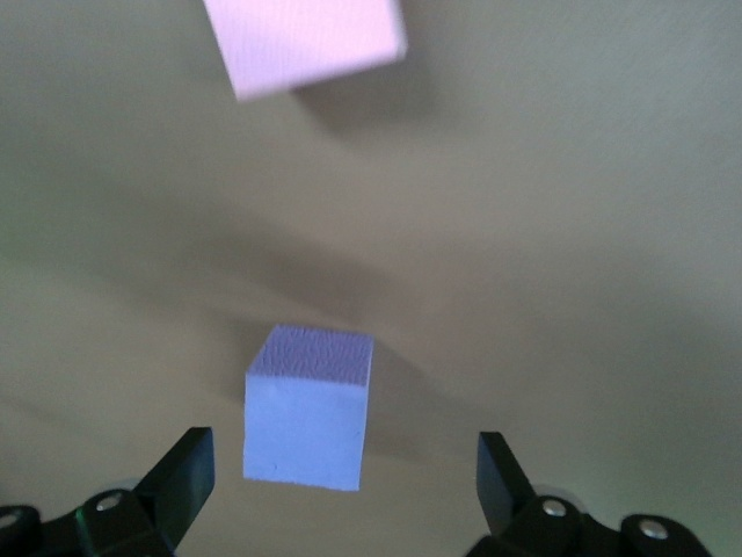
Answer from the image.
(1) Someone says the pink block at (279, 45) is farther from the camera than the purple block at (307, 376). Are they right?
Solution: no
(2) If both were identical tools, which would look larger to this wrist camera, the purple block at (307, 376) or the pink block at (279, 45)?
Solution: the pink block
